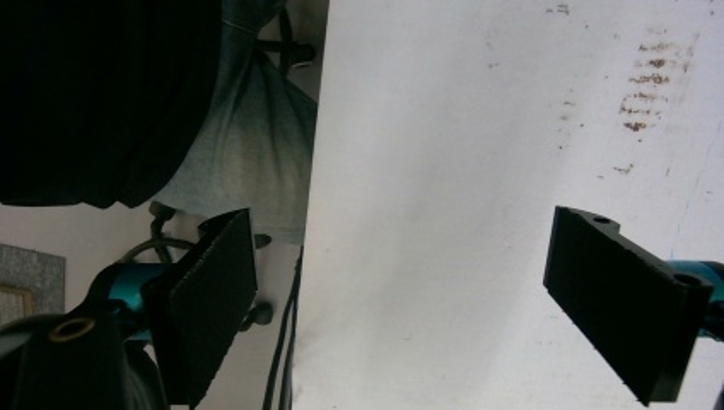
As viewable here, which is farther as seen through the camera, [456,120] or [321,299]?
[321,299]

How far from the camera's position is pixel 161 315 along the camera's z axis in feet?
0.206

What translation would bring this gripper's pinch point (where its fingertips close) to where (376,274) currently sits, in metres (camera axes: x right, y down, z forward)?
(0.004, 0.049, 0.200)

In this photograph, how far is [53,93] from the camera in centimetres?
26.0

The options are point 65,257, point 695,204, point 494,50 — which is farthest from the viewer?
point 65,257

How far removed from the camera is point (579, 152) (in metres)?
0.281

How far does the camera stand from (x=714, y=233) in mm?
294

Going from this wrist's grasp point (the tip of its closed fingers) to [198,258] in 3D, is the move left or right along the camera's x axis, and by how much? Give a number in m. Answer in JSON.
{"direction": "left", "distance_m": 0.041}

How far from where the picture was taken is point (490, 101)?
0.895 ft

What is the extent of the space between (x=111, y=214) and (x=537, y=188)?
3.627 ft

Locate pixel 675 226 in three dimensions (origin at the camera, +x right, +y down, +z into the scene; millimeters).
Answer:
(252, 16, 294)

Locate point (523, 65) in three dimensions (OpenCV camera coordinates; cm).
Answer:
(11.7, -10.1, 26.6)

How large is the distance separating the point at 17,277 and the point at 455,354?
1334 millimetres

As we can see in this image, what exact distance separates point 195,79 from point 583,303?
1.163ft

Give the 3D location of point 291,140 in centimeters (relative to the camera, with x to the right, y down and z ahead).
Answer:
(-7.5, -7.0, 39.9)

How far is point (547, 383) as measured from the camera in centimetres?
33.6

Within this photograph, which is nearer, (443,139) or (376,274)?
(443,139)

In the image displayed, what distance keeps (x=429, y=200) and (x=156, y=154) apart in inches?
10.22

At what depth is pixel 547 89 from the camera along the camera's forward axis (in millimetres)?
269

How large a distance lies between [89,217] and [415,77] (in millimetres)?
1107

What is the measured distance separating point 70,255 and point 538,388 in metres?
1.235

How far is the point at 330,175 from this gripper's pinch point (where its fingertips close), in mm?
185

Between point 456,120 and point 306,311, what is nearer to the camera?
point 456,120

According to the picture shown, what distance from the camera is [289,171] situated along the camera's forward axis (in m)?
0.399

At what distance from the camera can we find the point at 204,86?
35.2 centimetres

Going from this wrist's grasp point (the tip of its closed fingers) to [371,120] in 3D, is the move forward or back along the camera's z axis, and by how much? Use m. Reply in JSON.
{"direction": "forward", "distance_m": 0.167}

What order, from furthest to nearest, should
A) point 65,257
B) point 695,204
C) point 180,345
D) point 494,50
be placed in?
point 65,257
point 695,204
point 494,50
point 180,345
